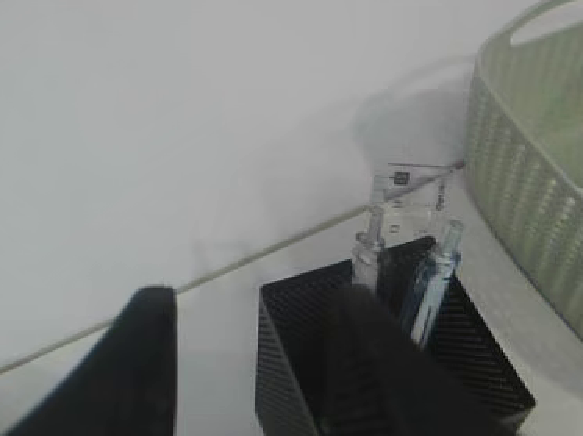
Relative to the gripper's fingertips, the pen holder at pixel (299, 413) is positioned 1.8 cm right, 11.1 cm down and 11.3 cm forward.
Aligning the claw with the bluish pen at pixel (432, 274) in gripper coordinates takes 6.6 cm right and 7.1 cm down.
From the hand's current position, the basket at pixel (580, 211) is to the right.
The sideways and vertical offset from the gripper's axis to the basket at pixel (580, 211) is 14.1 cm right and 7.3 cm down.
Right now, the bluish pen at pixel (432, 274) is 16.9 cm from the gripper tips.
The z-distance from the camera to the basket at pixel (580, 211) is 32.7 cm.
